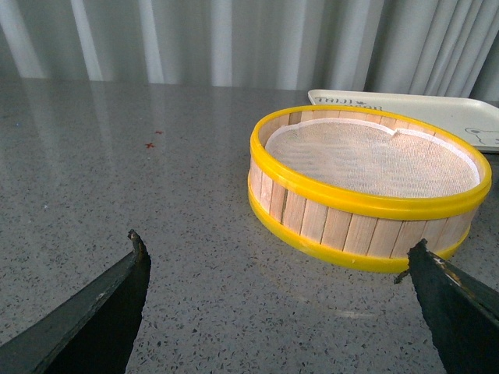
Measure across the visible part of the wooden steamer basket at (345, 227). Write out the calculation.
True size ≈ 18.1 cm
Edges: (250, 165), (475, 212)
Size in pixels = √((475 − 250)² + (212 − 165)²) = 230 px
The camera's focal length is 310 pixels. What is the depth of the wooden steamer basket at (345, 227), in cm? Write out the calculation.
Distance from the camera = focal length × true size ÷ size in pixels = 310 × 18.1 ÷ 230 = 24.4 cm
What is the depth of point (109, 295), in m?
0.074
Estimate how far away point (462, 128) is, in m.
0.565
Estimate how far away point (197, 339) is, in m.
0.184
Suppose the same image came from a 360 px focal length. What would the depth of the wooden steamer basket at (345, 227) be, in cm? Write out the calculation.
Distance from the camera = focal length × true size ÷ size in pixels = 360 × 18.1 ÷ 230 = 28.3 cm
